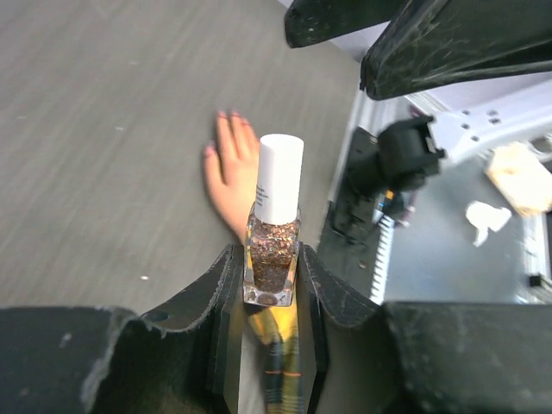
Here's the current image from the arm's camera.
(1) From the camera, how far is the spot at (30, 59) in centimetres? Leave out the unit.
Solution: 36.1
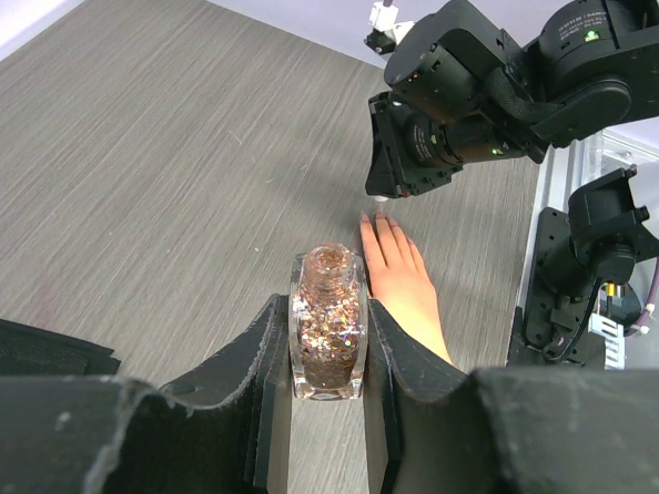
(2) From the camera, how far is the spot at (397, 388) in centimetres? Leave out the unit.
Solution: 7.5
